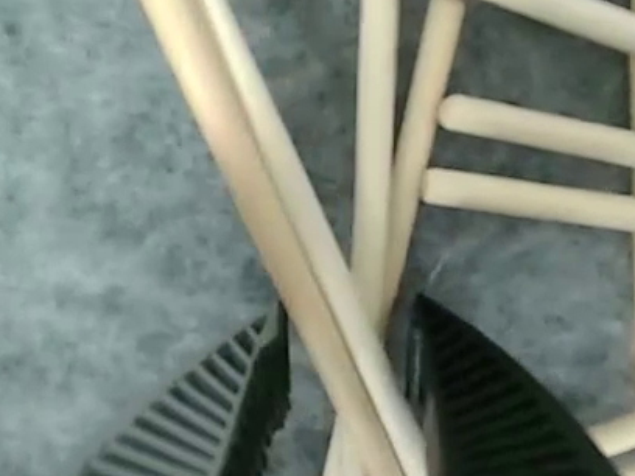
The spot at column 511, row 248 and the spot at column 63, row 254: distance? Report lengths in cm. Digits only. 8.0
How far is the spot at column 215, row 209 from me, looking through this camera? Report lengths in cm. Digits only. 12.2
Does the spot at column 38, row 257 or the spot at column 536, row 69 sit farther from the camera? spot at column 38, row 257
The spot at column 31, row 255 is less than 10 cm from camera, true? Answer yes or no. No
